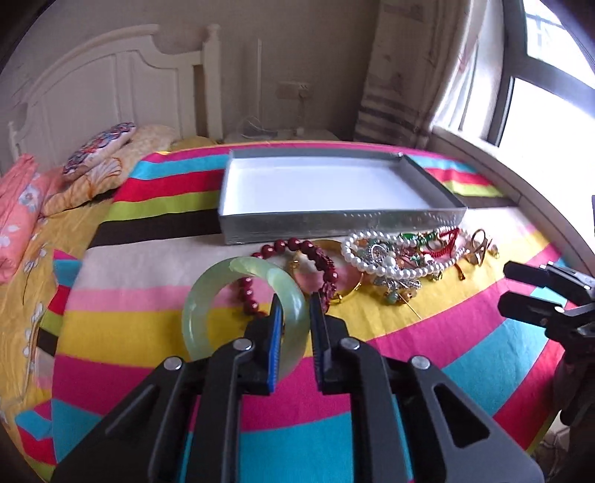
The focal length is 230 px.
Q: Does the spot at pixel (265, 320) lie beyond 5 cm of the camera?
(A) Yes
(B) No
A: A
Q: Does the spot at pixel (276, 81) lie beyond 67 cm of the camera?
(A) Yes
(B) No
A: A
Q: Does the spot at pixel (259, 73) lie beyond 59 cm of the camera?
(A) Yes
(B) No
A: A
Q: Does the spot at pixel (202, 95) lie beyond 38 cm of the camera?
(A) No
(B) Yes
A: B
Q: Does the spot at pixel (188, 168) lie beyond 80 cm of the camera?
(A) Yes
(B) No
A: B
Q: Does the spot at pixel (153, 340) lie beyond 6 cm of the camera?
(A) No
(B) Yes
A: B
